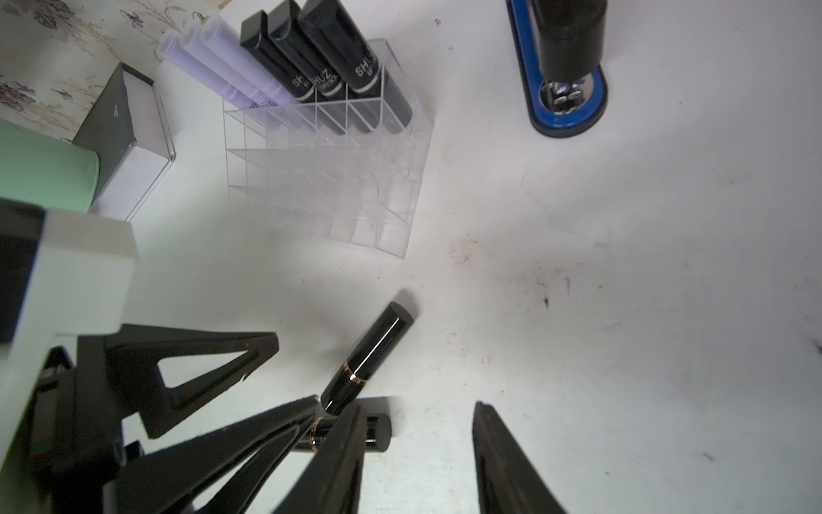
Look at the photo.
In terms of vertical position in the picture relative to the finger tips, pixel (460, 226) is further up.
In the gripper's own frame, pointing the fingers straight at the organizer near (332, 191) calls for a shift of 70 millimeters to the left and 25 millimeters up.
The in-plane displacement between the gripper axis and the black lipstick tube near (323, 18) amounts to 40 millimeters to the left and 118 millimeters up.
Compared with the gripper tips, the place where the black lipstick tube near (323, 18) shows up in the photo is higher.
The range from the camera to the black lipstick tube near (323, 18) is 124 millimeters.
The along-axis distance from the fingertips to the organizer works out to 174 millimeters.
